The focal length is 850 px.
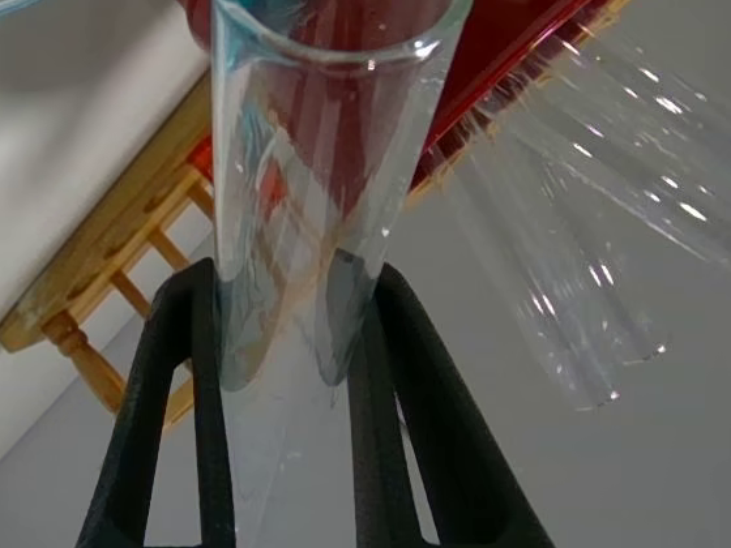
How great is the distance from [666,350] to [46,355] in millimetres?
357

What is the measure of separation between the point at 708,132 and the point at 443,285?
161 millimetres

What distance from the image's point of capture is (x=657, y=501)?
1.738 ft

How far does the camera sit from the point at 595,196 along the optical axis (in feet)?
1.67

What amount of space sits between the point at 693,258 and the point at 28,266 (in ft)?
1.17

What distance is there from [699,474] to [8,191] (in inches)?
16.69

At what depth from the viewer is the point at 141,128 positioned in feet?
1.02

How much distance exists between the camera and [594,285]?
20.30 inches

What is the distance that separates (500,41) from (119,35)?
0.12 meters

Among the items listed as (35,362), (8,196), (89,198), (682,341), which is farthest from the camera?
(682,341)

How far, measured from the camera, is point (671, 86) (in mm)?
490

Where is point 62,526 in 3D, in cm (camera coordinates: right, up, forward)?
(-24.4, -20.4, 64.5)

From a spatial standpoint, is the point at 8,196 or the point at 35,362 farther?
the point at 35,362

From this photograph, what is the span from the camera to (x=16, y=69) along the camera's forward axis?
208 millimetres

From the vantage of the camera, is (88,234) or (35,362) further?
(35,362)

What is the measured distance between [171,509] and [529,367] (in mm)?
278

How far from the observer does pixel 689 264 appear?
0.50 meters

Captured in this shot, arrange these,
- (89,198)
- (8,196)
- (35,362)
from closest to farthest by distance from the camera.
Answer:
(8,196) → (89,198) → (35,362)

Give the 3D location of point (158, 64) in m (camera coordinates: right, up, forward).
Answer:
(-0.069, 0.070, 0.279)

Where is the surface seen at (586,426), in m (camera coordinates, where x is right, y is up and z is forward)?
(0.128, -0.091, 0.531)

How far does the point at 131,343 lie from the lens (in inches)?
23.35

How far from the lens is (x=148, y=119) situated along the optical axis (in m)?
0.31
